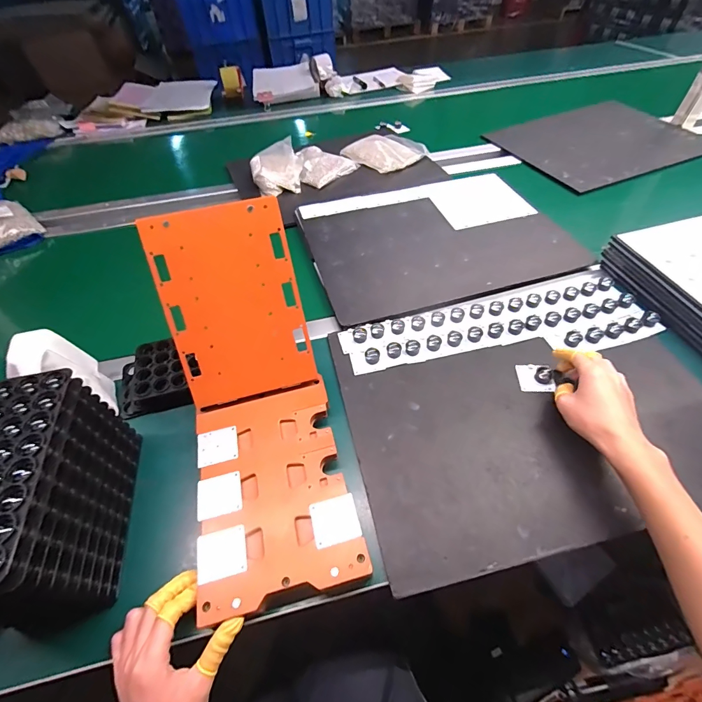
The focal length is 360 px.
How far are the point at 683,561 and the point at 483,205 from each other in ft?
2.209

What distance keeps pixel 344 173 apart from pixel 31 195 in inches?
34.58

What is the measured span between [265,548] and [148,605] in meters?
0.115

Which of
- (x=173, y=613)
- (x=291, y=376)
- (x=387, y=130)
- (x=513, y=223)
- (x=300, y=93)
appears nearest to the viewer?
(x=173, y=613)

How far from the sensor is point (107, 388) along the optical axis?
0.504 meters

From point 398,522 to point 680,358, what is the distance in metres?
0.500

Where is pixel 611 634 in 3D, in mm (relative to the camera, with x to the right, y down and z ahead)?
(525, 573, 734)

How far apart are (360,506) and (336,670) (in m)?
0.223

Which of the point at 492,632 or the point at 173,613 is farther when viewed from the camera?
the point at 492,632

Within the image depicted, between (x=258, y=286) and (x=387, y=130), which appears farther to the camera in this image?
(x=387, y=130)

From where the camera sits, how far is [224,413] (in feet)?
1.543

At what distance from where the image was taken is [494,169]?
0.880 meters

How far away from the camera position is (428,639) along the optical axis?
2.385 ft

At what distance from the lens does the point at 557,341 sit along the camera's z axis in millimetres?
556

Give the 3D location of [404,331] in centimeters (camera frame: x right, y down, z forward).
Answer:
(8.5, -3.1, 57.9)

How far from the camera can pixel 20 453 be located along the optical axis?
31.6 cm

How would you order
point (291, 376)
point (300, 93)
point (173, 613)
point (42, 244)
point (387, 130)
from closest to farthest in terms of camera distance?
1. point (173, 613)
2. point (291, 376)
3. point (42, 244)
4. point (387, 130)
5. point (300, 93)

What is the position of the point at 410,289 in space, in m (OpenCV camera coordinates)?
(0.103, -0.106, 0.629)

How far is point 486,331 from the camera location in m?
0.567

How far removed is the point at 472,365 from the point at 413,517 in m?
0.236

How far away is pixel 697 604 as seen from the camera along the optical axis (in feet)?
1.036

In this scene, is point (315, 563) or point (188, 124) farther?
point (188, 124)

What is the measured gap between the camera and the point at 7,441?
32.5 cm
